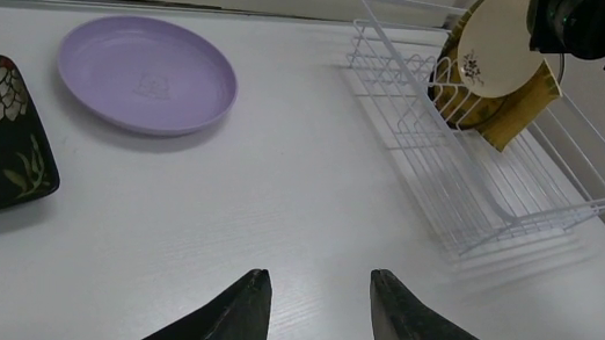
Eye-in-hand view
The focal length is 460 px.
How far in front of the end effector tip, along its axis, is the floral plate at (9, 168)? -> 219 mm
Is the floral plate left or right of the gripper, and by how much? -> 292 mm left
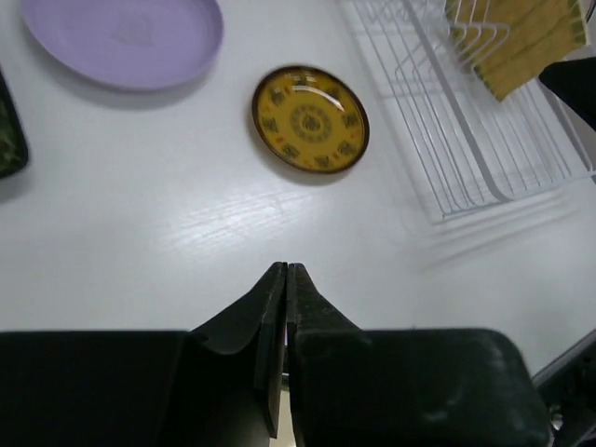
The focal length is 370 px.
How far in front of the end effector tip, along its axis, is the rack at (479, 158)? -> 218 mm
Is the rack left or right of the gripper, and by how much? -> 197 mm right
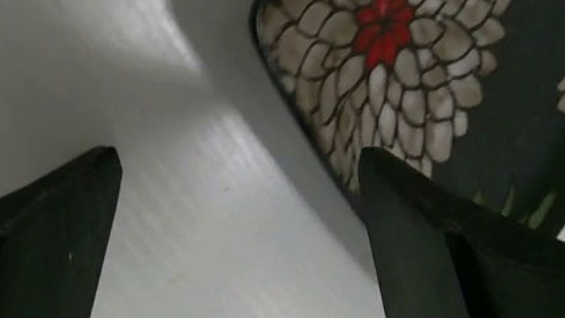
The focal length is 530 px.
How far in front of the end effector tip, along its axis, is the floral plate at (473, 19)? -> 72 mm
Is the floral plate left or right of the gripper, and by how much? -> 91 mm right
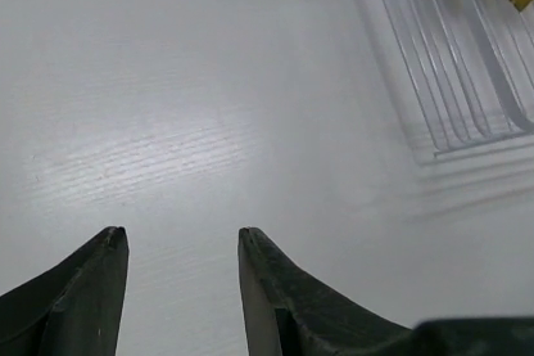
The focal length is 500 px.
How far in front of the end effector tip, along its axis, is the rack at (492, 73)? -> 230 mm
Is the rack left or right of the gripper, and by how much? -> 237 mm right
